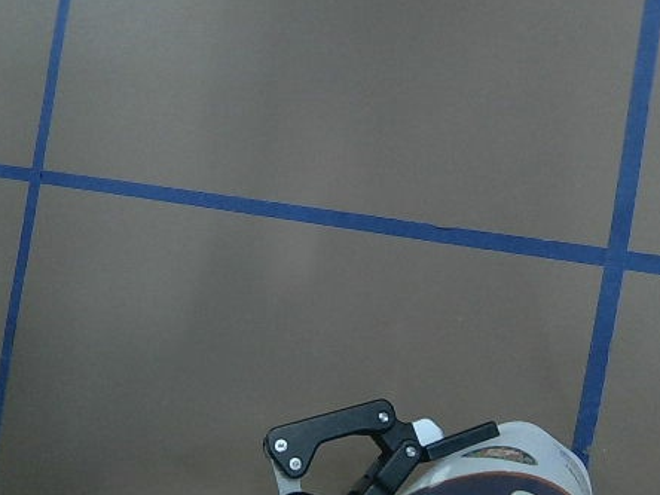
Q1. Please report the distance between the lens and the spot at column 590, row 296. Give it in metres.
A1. About 0.370 metres.

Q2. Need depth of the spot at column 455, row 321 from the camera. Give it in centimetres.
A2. Maybe 39.3 centimetres.

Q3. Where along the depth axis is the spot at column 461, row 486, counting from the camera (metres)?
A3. Roughly 0.212 metres.

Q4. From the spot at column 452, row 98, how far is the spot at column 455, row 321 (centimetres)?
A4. They're about 13.0 centimetres apart.

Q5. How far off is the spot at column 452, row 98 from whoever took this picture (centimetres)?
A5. That's 40.5 centimetres.

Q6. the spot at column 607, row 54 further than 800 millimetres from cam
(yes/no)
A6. No.

